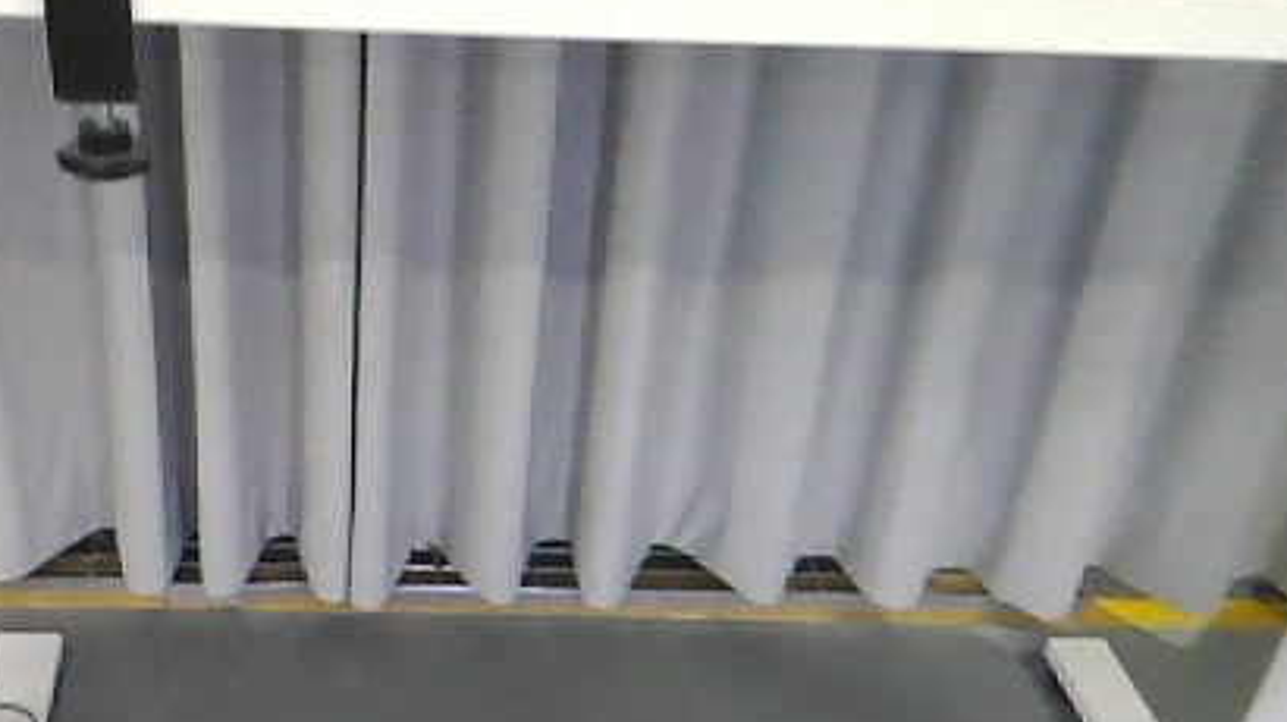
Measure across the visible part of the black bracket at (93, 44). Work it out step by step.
True size ≈ 3.0 cm
Edge pixels: (49, 47), (134, 42)
Apparent size = sqrt((134 - 49)^2 + (47 - 42)^2) = 85 px
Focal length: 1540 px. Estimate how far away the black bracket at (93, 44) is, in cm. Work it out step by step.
Distance from the camera = focal length * true size / apparent size = 1540 * 3.0 / 85 = 54.4 cm
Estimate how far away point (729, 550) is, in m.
1.60
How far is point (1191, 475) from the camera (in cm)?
159.4
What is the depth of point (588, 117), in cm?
134.4
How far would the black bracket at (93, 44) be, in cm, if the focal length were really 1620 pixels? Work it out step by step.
Distance from the camera = focal length * true size / apparent size = 1620 * 3.0 / 85 = 57.2 cm
